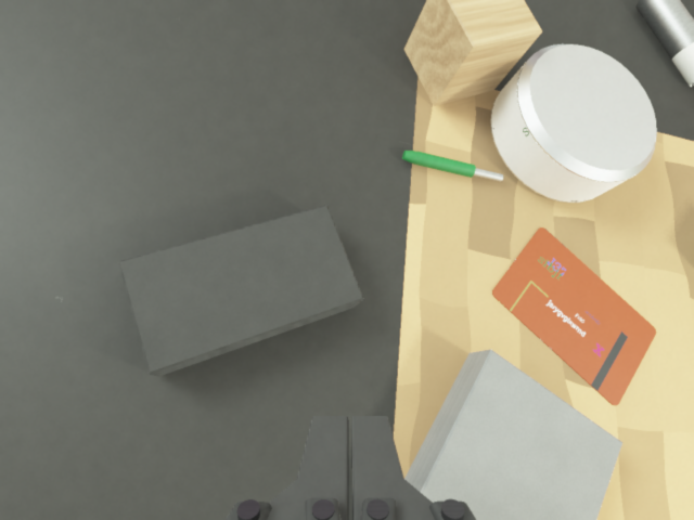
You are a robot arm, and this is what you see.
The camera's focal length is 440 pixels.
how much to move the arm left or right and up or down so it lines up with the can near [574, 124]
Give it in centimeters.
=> right 11.5 cm and up 7.6 cm
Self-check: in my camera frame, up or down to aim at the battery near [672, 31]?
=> up
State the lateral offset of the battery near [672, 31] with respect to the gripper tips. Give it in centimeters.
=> right 22.0 cm
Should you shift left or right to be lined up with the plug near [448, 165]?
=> right
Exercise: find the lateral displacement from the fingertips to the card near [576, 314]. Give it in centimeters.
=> right 12.1 cm
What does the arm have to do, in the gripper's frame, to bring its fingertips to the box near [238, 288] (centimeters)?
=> left 4.5 cm, up 1.6 cm and forward 6.5 cm
